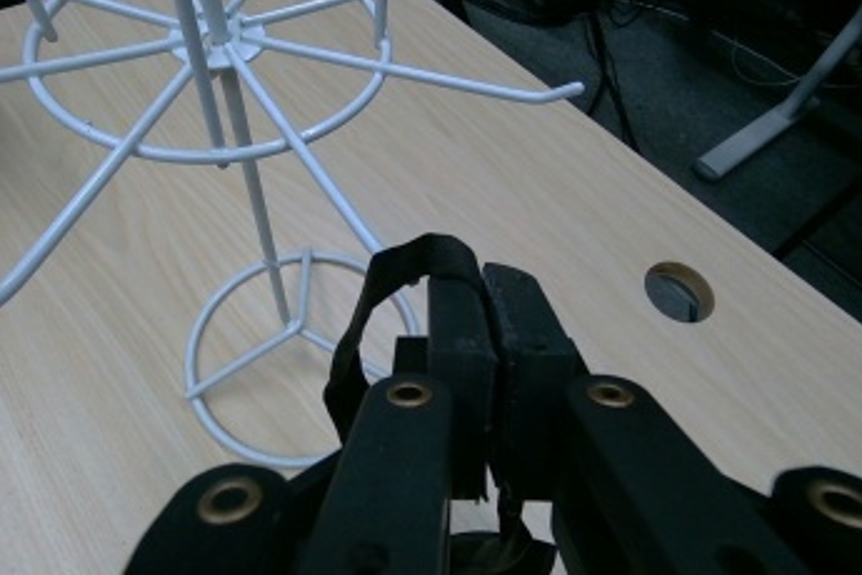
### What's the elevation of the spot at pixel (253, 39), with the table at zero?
about 20.5 centimeters

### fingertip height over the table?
about 21.1 centimeters

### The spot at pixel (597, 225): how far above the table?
about 0.0 centimeters

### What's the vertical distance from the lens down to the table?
about 30.8 centimeters

